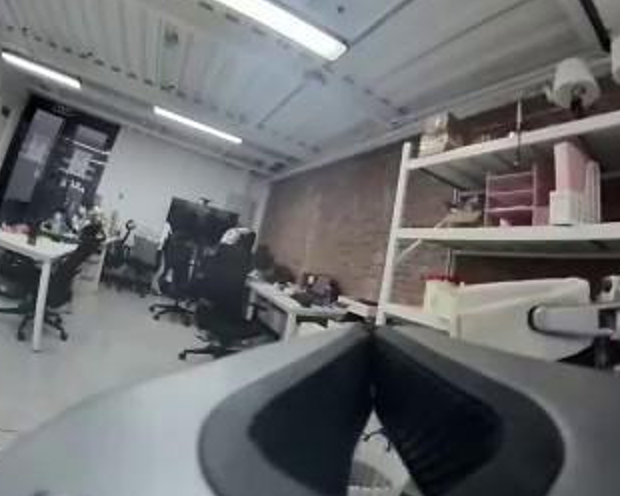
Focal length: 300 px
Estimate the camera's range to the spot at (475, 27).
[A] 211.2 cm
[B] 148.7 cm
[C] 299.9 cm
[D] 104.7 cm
[B]
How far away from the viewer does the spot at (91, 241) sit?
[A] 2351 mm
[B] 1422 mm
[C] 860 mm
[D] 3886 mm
[A]
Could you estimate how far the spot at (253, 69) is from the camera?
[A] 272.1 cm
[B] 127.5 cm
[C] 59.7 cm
[A]
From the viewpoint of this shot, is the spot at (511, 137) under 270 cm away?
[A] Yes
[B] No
[A]
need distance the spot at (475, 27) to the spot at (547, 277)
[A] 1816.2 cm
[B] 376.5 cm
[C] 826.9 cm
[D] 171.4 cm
[D]
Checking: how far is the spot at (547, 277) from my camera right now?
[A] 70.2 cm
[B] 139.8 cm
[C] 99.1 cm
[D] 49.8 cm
[B]
